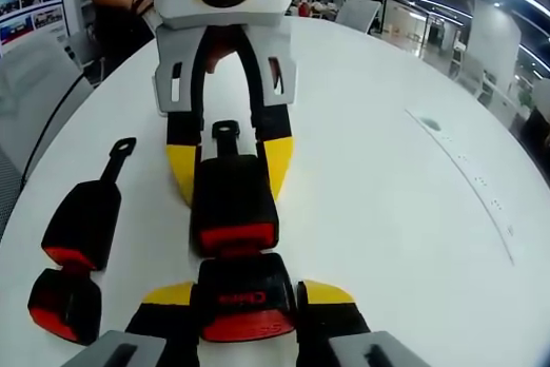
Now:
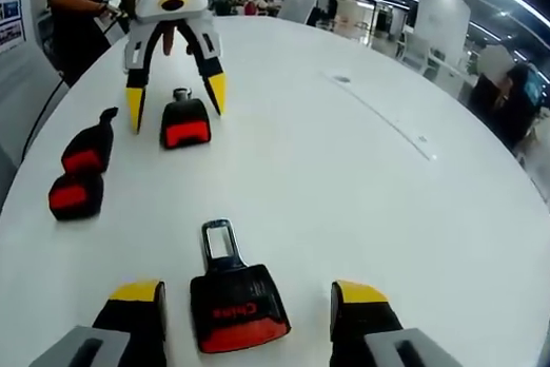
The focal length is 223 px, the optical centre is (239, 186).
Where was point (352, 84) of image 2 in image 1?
[441, 132]
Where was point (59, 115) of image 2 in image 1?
[73, 133]
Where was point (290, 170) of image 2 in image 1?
[381, 319]
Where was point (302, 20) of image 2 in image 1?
[364, 29]
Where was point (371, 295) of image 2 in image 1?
on the gripper
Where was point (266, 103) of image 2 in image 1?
[353, 171]
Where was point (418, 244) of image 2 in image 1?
out of view
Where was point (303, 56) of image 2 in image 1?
[380, 80]
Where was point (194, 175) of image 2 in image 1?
hidden
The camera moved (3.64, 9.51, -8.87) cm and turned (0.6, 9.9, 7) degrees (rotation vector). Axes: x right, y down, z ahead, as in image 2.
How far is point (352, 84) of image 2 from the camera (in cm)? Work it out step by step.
In image 1: (441, 132)
Lens distortion: too large to triangulate
Depth by eye ≈ 39.7 cm
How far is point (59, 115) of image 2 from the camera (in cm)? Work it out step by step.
In image 1: (73, 133)
Lens distortion: too large to triangulate
Depth by eye ≈ 32.3 cm
